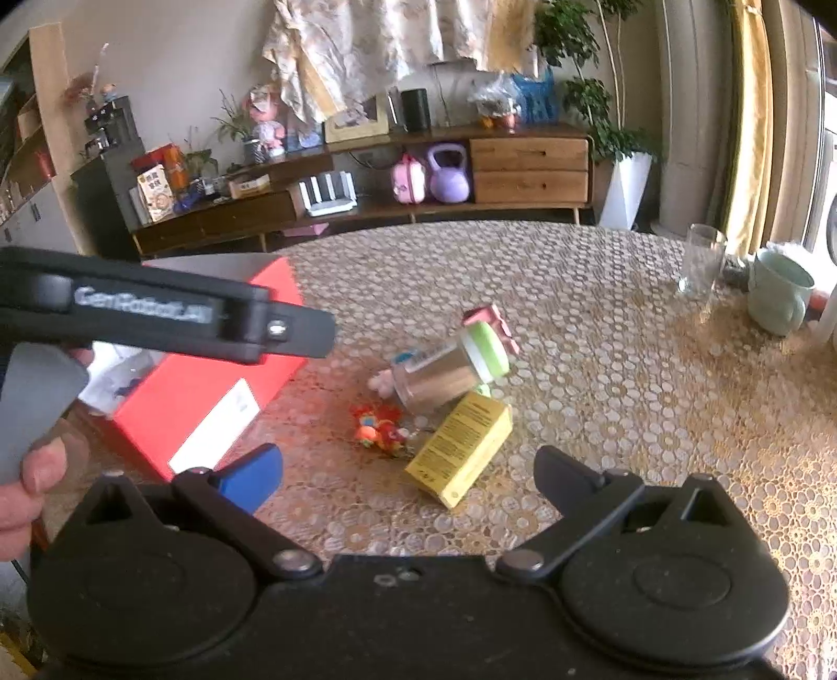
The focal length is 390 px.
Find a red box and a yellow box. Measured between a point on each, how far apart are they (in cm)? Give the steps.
Red box: at (193, 407), depth ~ 26.2 cm
Yellow box: at (449, 463), depth ~ 23.1 cm
Difference across the image ~ 19.1 cm
Depth difference = 26.2 - 23.1 = 3.1 cm
Straight-line distance = sqrt(difference across the image**2 + depth difference**2) = sqrt(19.1**2 + 3.1**2) = 19.3 cm
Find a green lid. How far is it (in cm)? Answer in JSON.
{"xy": [492, 352], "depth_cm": 26.6}
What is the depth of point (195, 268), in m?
0.401
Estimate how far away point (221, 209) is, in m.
1.767
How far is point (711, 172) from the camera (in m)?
1.140
